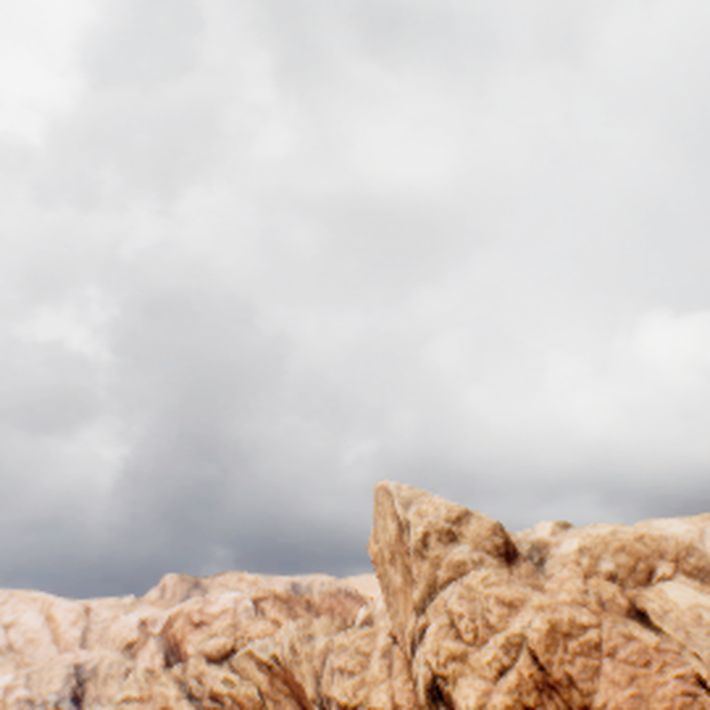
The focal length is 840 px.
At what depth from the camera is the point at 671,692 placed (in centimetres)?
6528

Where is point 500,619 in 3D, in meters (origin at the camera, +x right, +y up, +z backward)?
(11.05, -20.15, -69.79)

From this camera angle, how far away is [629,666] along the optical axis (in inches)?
2623

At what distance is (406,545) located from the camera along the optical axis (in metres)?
81.5

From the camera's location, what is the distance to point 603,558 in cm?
7961

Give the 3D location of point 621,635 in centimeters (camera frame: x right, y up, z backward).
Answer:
(1989, -2077, -6851)

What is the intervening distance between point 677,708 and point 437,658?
16.9 meters

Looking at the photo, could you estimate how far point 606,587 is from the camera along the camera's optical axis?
78014mm

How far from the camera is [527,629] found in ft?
227

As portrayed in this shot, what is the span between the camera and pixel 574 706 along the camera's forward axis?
65050 mm

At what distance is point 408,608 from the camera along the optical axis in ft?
270

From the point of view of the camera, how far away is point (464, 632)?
69569 mm

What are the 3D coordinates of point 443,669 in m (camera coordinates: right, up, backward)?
(6.40, -23.43, -68.57)
